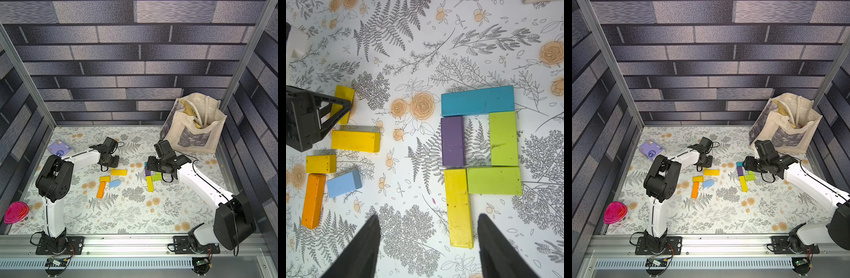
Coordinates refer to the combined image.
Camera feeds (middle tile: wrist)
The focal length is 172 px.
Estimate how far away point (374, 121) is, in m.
0.290
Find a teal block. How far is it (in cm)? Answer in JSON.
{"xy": [477, 101], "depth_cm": 21.9}
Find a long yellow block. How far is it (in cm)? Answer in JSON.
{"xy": [458, 207], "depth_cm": 21.9}
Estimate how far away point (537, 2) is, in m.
0.216
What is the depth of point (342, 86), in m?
0.299
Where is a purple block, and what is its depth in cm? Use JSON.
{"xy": [452, 141], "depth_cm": 22.7}
